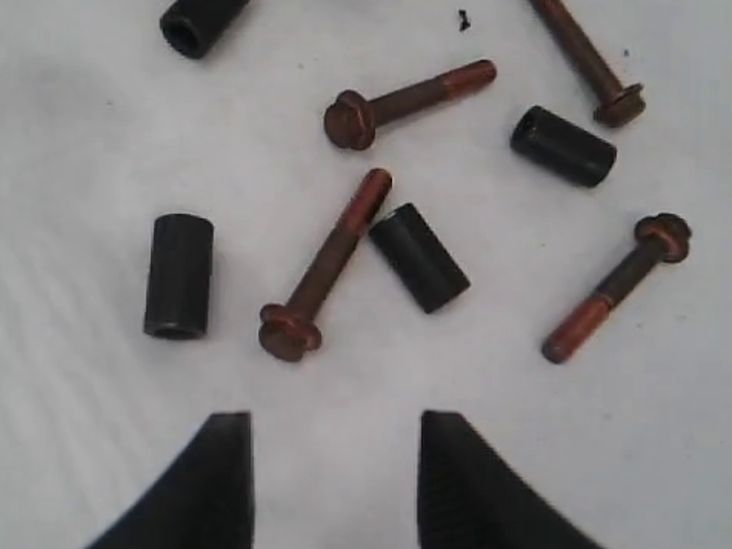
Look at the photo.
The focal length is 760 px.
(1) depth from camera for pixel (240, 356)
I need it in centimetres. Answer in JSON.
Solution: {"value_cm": 22}
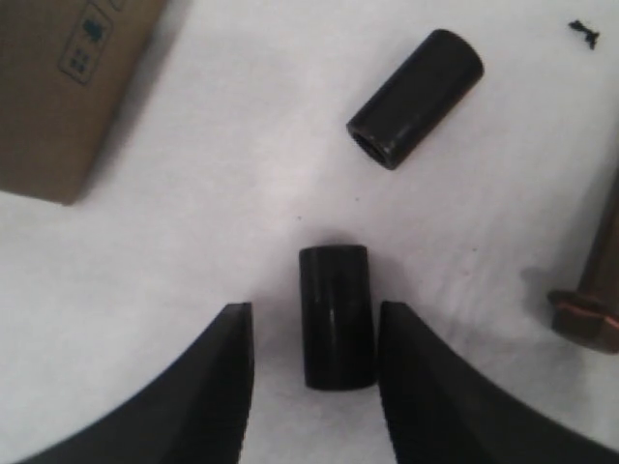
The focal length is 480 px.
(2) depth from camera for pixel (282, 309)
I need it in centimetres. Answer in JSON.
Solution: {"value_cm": 13}
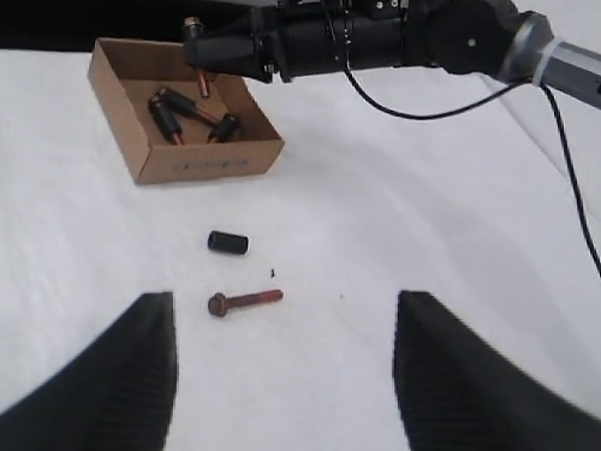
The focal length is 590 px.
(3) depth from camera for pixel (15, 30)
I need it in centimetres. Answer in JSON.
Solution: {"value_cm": 60}
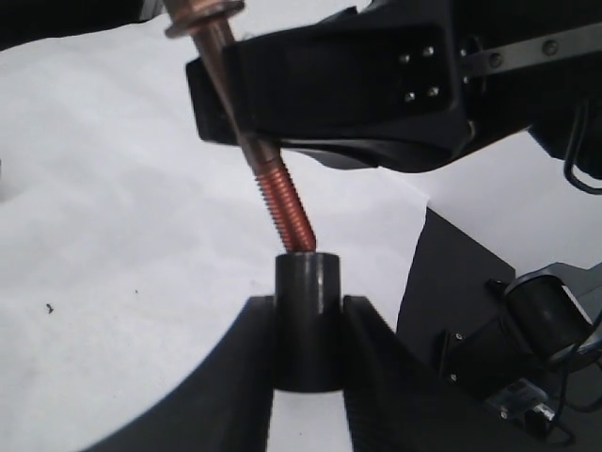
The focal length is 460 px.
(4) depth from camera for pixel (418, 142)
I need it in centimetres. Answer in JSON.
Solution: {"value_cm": 13}
